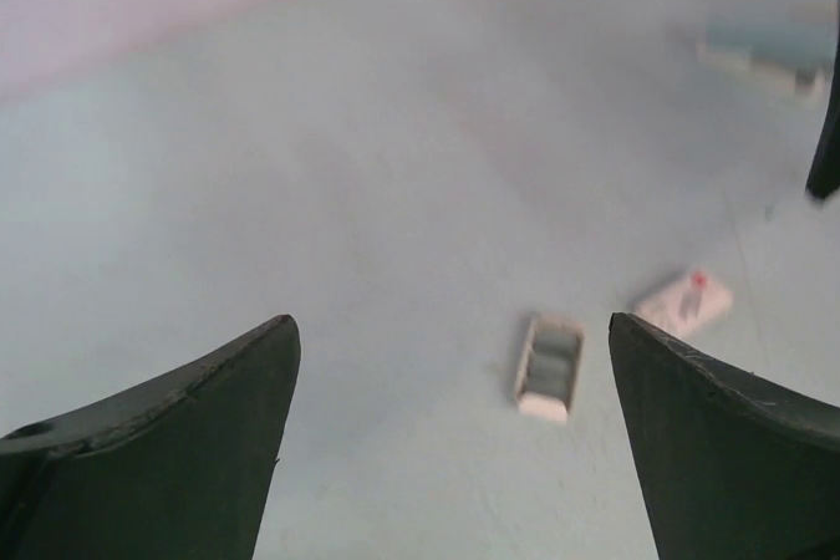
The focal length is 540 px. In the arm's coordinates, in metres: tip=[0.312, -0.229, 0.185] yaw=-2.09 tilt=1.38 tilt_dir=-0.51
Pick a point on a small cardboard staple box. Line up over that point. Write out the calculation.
Small cardboard staple box: at (550, 364)
Going straight down, the gripper lands at: (467, 446)
Error right in the picture ≈ 0.053 m
Error up in the picture ≈ 0.050 m
Picture right, in the arm's axes = (cos(yaw), sin(yaw)) = (cos(-2.09), sin(-2.09)) = (-0.496, -0.868)
Picture up, in the arm's axes = (-sin(yaw), cos(yaw)) = (0.868, -0.496)
Move = error right × picture right + error up × picture up = 0.053 × (-0.496, -0.868) + 0.050 × (0.868, -0.496) = (0.017, -0.071) m
New position = tip + move = (0.312, -0.229) + (0.017, -0.071) = (0.329, -0.300) m
Distance to move = √(0.017² + (-0.071)²) = 0.073 m
Lined up already (within 0.02 m)? 0.073 ≥ 0.02, so no
